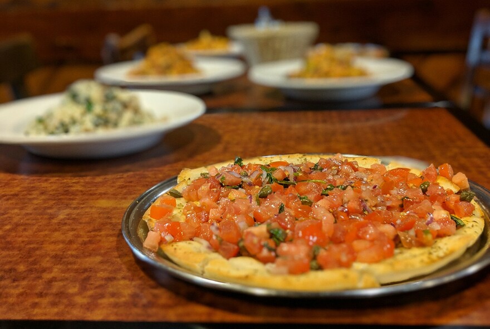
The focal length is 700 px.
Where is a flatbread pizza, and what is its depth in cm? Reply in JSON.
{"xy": [315, 221], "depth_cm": 60.0}
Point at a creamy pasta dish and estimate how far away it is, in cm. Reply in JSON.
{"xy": [91, 111], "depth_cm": 95.9}
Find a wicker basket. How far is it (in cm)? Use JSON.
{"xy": [274, 40], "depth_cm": 153.1}
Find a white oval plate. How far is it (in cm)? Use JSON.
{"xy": [331, 84], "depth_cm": 109.1}
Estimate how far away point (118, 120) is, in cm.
96.6
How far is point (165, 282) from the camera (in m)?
0.60
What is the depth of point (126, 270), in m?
0.62
